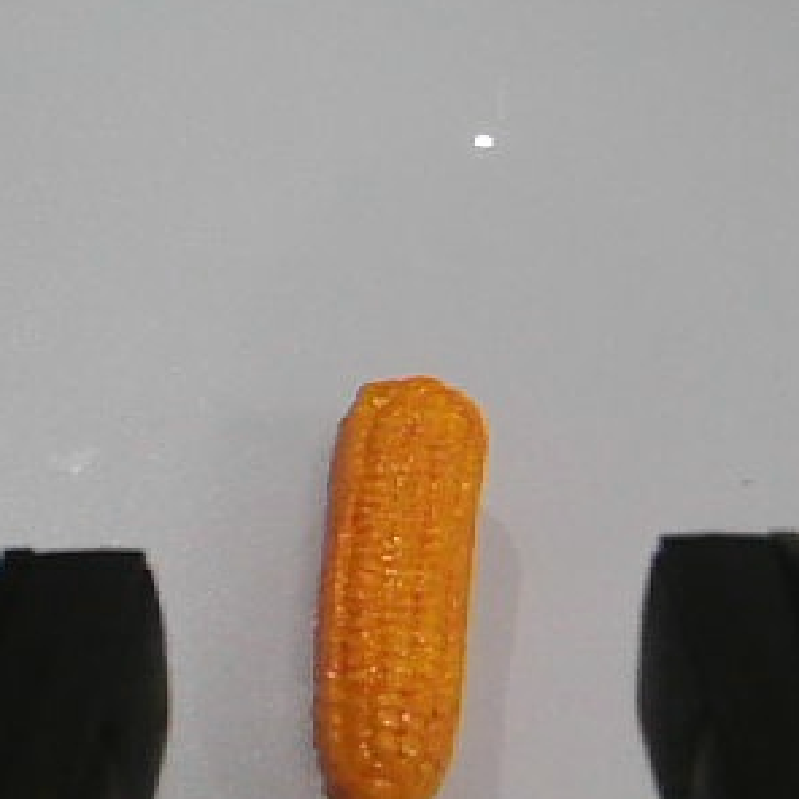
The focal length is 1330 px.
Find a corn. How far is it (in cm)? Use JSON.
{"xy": [414, 438], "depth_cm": 38.4}
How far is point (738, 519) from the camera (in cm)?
42.2
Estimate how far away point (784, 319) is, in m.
0.488
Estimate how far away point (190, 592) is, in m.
0.394
